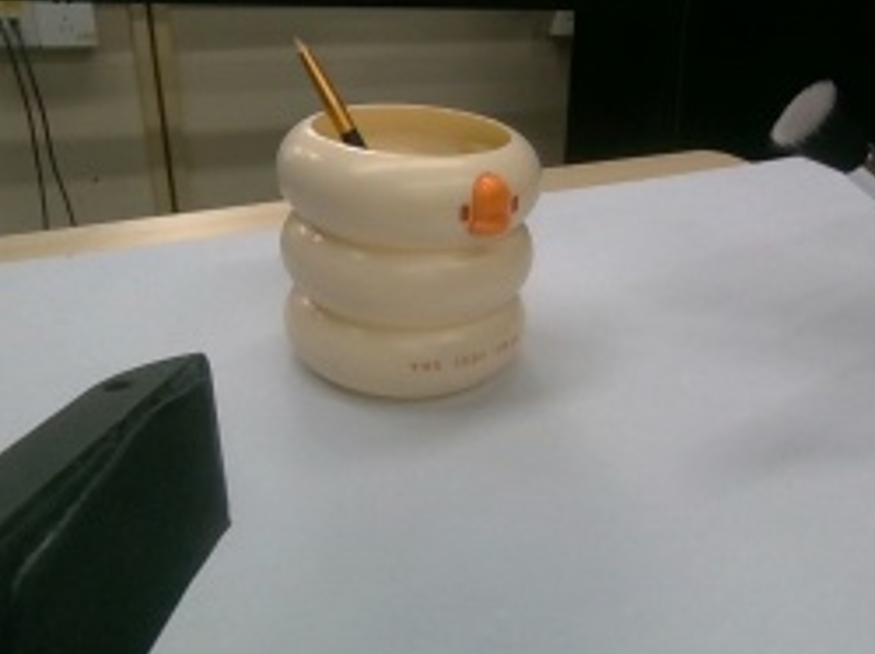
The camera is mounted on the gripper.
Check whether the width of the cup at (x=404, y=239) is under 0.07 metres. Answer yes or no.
no
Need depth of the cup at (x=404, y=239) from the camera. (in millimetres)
roughly 266 millimetres
